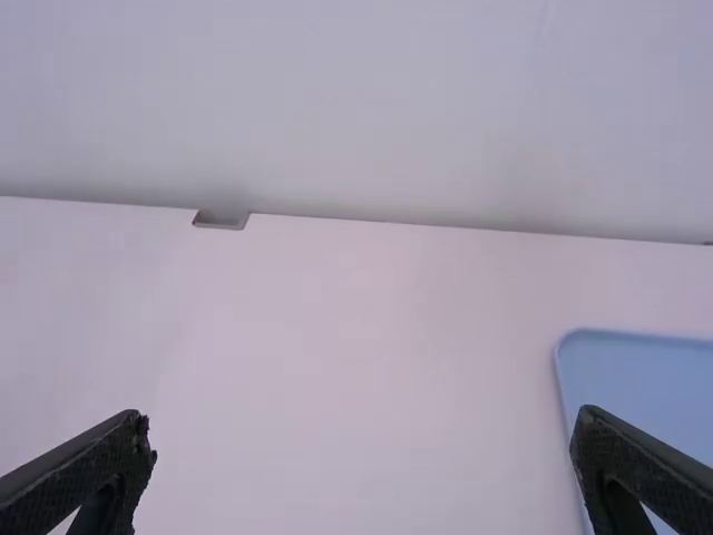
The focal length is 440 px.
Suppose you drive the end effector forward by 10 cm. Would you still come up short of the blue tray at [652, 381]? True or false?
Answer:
true
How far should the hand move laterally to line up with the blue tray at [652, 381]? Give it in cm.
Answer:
24.4 cm right or so.
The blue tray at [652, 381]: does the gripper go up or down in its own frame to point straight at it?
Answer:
It's down.
